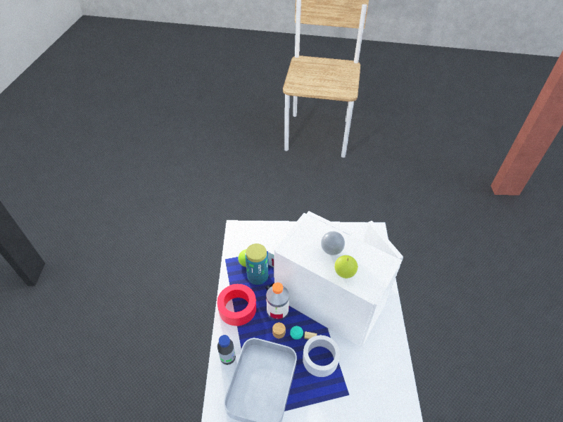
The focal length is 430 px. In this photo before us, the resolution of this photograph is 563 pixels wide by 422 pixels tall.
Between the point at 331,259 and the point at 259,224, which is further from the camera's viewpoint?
the point at 259,224

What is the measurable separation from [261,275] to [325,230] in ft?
0.870

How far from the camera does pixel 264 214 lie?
8.168 feet

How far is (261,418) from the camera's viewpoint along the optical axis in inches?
43.63

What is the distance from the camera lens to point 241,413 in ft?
3.665

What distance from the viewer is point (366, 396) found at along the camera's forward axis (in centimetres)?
115.2

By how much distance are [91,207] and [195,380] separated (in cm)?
124.6

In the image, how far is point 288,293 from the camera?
1237 mm

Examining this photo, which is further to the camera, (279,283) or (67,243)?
(67,243)

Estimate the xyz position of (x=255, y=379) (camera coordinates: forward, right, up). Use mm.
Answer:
(1174, -72, -461)

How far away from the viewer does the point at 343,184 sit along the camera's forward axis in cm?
265.6

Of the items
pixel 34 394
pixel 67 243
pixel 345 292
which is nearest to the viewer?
pixel 345 292

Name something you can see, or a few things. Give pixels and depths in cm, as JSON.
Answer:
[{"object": "ball", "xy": [296, 333], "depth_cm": 122.9}, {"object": "bottle", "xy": [277, 302], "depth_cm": 121.5}, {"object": "jar", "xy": [257, 264], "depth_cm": 128.0}, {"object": "cylinder", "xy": [279, 330], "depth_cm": 124.2}]

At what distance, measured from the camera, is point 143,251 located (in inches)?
91.10

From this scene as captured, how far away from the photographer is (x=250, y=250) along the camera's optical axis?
129.0 centimetres

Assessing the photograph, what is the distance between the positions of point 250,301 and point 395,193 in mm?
1592

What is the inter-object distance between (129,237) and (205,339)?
768 mm

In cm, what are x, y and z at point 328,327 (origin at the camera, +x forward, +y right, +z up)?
(127.3, 13.9, -34.5)
